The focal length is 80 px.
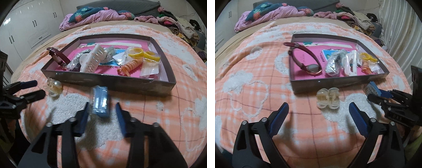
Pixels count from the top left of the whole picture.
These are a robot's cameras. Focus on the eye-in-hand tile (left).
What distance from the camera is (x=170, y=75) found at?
102mm

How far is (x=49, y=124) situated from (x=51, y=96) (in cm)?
11.8

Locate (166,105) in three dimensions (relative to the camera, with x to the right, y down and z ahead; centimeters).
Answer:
(10.9, 3.4, 9.9)

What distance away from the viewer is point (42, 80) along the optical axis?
0.649 ft

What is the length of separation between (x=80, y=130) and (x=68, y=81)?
11.7 centimetres

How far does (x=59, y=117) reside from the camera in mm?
123

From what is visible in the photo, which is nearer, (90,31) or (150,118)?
(150,118)

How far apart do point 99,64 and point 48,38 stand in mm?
2559

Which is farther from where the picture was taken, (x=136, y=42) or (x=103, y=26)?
(x=103, y=26)

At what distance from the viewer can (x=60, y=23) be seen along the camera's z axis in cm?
174.7

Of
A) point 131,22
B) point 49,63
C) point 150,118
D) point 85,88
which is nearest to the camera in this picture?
point 150,118

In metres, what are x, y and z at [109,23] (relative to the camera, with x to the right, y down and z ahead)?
(0.091, -0.797, 0.794)

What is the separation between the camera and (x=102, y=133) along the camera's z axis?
100mm

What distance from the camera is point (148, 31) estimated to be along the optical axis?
0.396 metres

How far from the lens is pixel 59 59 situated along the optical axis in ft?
0.682

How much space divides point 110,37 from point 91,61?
0.191m

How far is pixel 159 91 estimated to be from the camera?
0.102 metres
